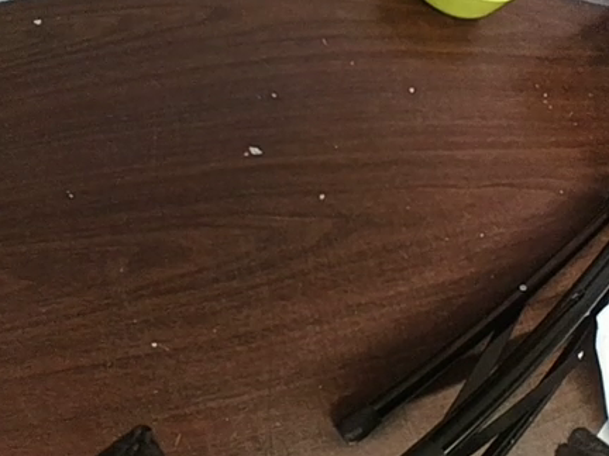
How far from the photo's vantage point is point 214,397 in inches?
10.42

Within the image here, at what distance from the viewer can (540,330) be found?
10.41 inches

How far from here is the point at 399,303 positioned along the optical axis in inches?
11.94

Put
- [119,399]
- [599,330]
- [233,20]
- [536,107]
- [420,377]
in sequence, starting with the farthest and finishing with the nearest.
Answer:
[536,107], [233,20], [599,330], [420,377], [119,399]

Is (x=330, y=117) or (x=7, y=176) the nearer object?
(x=7, y=176)

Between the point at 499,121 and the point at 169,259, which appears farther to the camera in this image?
the point at 499,121

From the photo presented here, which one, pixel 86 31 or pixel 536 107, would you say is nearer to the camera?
pixel 86 31

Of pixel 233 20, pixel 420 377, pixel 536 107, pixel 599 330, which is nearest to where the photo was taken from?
pixel 420 377

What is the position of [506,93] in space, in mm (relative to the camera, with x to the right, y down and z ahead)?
(178, -120, 383)

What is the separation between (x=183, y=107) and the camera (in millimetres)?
319

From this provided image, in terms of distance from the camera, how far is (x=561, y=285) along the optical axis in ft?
1.094

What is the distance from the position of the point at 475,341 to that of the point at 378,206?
0.114 meters

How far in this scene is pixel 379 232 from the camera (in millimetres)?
317

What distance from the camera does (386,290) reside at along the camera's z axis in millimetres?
305

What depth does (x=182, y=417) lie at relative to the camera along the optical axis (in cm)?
25.7

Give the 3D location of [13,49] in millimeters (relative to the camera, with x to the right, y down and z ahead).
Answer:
(-231, -135, 307)

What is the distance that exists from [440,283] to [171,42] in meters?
0.265

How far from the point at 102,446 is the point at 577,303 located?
1.009ft

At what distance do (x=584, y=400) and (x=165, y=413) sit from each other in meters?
0.301

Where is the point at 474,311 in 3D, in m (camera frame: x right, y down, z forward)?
(0.117, 0.059, 0.311)

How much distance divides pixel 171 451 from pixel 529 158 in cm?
34.7

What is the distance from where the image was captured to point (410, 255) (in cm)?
31.6

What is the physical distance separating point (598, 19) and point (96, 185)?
56.9cm
